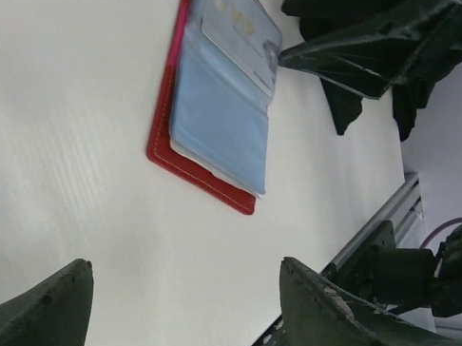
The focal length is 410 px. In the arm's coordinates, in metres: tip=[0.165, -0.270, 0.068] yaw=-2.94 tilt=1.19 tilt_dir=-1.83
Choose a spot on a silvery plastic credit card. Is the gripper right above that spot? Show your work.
Silvery plastic credit card: pixel (238, 26)
Where the gripper would land: (86, 266)
Gap right in the image ≈ 0.107 m
Gap up in the image ≈ 0.157 m
Image right, in the arm's axes = (cos(yaw), sin(yaw)) = (cos(-2.94), sin(-2.94)) = (-0.980, -0.200)
Image up, in the arm's axes = (-sin(yaw), cos(yaw)) = (0.200, -0.980)
Move = gap right · image right + gap up · image up = 0.107 · (-0.980, -0.200) + 0.157 · (0.200, -0.980) = (-0.073, -0.175) m
New position = tip + move = (0.165, -0.270) + (-0.073, -0.175) = (0.092, -0.445) m
Length of the move = √((-0.073)² + (-0.175)²) = 0.190 m
Lined up (within 0.02 m)? 0.190 ≥ 0.02, so no
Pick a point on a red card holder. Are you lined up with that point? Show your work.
Red card holder: pixel (162, 156)
Where the gripper would land: (86, 266)
Gap right in the image ≈ 0.045 m
Gap up in the image ≈ 0.059 m
Image right, in the arm's axes = (cos(yaw), sin(yaw)) = (cos(-2.94), sin(-2.94)) = (-0.980, -0.200)
Image up, in the arm's axes = (-sin(yaw), cos(yaw)) = (0.200, -0.980)
Move = gap right · image right + gap up · image up = 0.045 · (-0.980, -0.200) + 0.059 · (0.200, -0.980) = (-0.032, -0.067) m
New position = tip + move = (0.165, -0.270) + (-0.032, -0.067) = (0.133, -0.337) m
Length of the move = √((-0.032)² + (-0.067)²) = 0.074 m
Lined up (within 0.02 m)? 0.074 ≥ 0.02, so no
